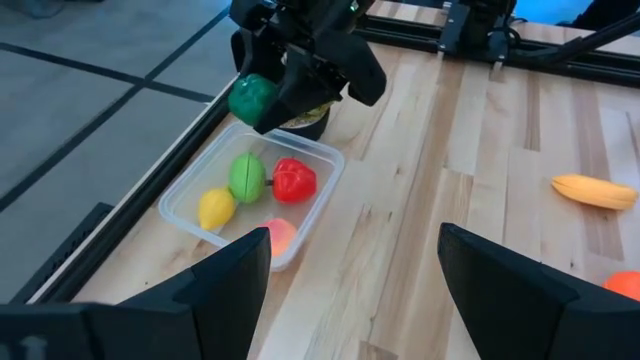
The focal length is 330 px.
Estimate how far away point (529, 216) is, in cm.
41.5
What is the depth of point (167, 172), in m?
0.46
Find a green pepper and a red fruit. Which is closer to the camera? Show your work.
Green pepper: at (252, 94), depth: about 28.3 cm
Red fruit: at (294, 176), depth: about 39.8 cm
Compare the depths: 28.3 < 39.8
Closer: green pepper
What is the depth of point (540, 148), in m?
0.49
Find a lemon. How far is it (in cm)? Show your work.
Pixel: (216, 208)
Edges: (216, 188), (216, 227)
Apparent size = 227 - 188 = 39 px
True size: about 4.8 cm
Distance = focal length * true size / apparent size = 330 * 4.8 / 39 = 40.6 cm
